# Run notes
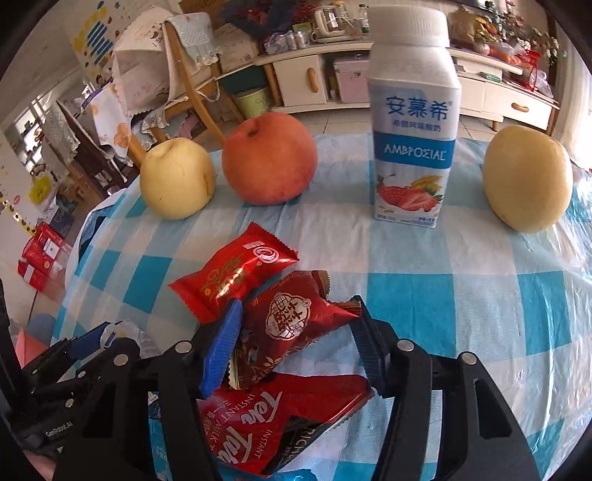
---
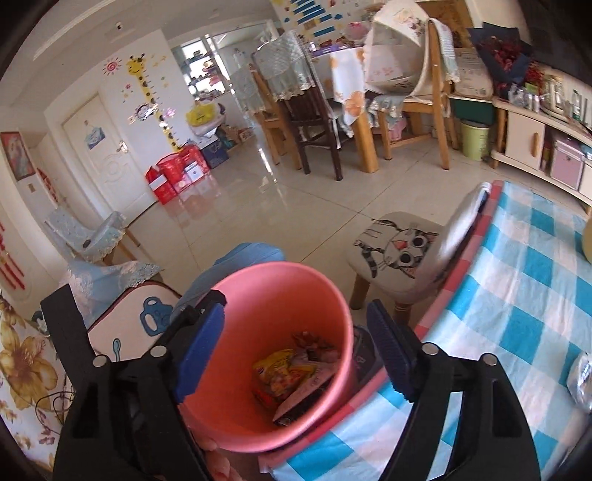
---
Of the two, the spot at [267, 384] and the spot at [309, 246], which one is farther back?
the spot at [309, 246]
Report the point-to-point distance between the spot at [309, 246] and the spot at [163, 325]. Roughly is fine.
73cm
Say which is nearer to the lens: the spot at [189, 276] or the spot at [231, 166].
the spot at [189, 276]
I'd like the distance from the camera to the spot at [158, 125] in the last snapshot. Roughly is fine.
229cm
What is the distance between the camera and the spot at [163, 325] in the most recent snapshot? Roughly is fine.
46cm
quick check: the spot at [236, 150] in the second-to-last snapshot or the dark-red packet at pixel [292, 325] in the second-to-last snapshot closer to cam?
the dark-red packet at pixel [292, 325] in the second-to-last snapshot
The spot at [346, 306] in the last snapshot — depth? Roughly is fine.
21cm
